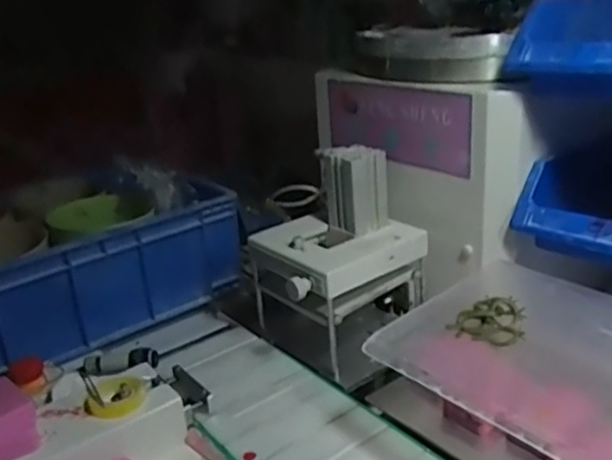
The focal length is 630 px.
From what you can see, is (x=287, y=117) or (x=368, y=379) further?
(x=287, y=117)

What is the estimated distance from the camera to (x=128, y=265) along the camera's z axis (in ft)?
2.20

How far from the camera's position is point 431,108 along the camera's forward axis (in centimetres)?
59.7

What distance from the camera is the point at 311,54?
1.16 meters

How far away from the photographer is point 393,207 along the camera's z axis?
671 mm

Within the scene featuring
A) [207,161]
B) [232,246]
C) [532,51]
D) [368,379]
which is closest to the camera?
[532,51]

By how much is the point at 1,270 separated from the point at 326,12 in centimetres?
77.8

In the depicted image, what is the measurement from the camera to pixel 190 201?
747 mm

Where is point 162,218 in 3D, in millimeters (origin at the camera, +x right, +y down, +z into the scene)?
(-154, -13, 680)

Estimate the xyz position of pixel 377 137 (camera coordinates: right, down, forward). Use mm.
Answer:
(74, -95, 657)

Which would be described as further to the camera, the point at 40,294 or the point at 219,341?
the point at 219,341

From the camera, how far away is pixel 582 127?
57.1cm

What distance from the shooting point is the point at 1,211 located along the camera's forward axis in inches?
29.53

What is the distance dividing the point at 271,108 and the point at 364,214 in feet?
2.52

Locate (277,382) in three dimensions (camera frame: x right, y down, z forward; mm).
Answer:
(-26, 138, 575)

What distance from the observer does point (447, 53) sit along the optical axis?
584mm

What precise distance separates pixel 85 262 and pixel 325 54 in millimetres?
683

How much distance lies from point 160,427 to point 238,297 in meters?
0.26

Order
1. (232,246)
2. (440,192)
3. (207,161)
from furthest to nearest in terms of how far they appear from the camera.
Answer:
(207,161), (232,246), (440,192)

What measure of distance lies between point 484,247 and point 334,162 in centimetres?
16.1

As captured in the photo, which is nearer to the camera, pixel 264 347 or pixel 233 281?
pixel 264 347

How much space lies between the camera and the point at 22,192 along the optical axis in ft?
2.55

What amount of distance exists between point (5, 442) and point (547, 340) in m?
0.39
